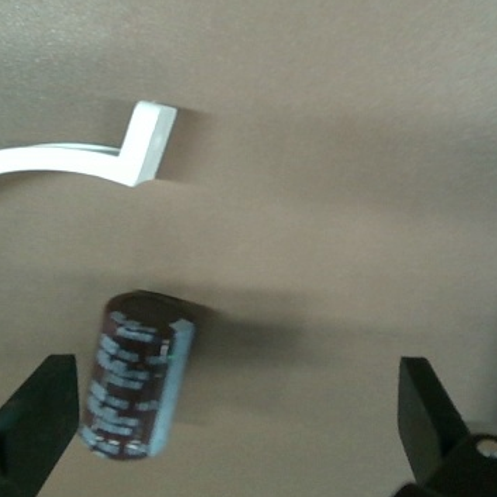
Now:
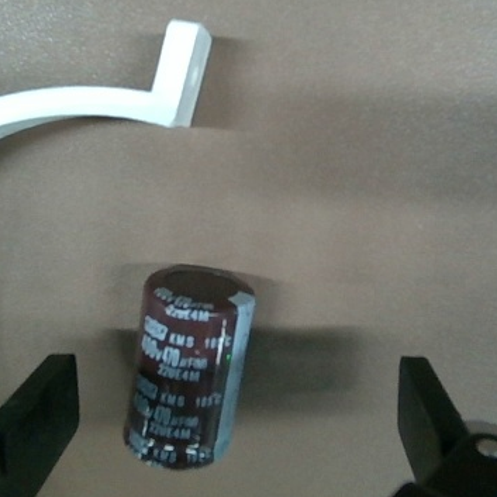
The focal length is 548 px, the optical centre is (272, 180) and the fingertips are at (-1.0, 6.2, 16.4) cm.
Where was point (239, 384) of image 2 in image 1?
[181, 393]
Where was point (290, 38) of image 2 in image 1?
[243, 113]
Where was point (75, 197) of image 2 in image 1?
[52, 229]
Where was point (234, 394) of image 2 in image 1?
[172, 401]
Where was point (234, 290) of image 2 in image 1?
[176, 317]
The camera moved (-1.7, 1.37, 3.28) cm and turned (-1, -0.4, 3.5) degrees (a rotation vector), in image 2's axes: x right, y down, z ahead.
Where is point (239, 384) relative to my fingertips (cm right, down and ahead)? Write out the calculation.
In image 1: (181, 393)
Lens distortion: small
Corrected for the turn = (181, 393) rotated by (1, 0.4, -3.5) degrees = (198, 387)
Parallax in x = 198 − 239 = -41 px
Pixels from centre = 198 − 272 = -74 px
Depth = (focal length × move right − pixels from centre × move ahead) ÷ parallax = (548 × (-1.7) − (-74) × 3.28) ÷ (-41) = (-931.6 − (-242.72)) ÷ (-41) = -688.88 ÷ (-41) = 16.8 cm
Right of the camera = (x − centre x) × depth ÷ focal length = (239 − 272) × 16.8 ÷ 548 = -1.0 cm
Down from the camera = (y − centre y) × depth ÷ focal length = (384 − 180) × 16.8 ÷ 548 = 6.3 cm
From the fingertips = (right, down, depth) − fingertips = (-1.0, 6.3, 16.8) − (-1.0, 6.2, 16.4) = (0.0, 0.1, 0.4) cm
Between the fingers? yes
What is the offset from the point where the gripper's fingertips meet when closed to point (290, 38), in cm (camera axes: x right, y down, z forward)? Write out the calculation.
In image 1: (243, 113)
Lens distortion: small
Corrected for the turn = (243, 113) rotated by (1, 0.4, -3.5) degrees = (242, 105)
Parallax in y = 105 − 38 = 67 px
Pixels from centre = 105 − 180 = -75 px
Depth = (focal length × move down − pixels from centre × move ahead) ÷ parallax = (548 × 1.37 − (-75) × 3.28) ÷ 67 = (750.76 − (-246)) ÷ 67 = 996.76 ÷ 67 = 14.9 cm
Right of the camera = (x − centre x) × depth ÷ focal length = (290 − 272) × 14.9 ÷ 548 = 0.5 cm
Down from the camera = (y − centre y) × depth ÷ focal length = (38 − 180) × 14.9 ÷ 548 = -3.9 cm
From the fingertips = (right, down, depth) − fingertips = (0.5, -3.9, 14.9) − (-1.0, 6.2, 16.4) = (1.5, -10.1, -1.5) cm
Between the fingers? no
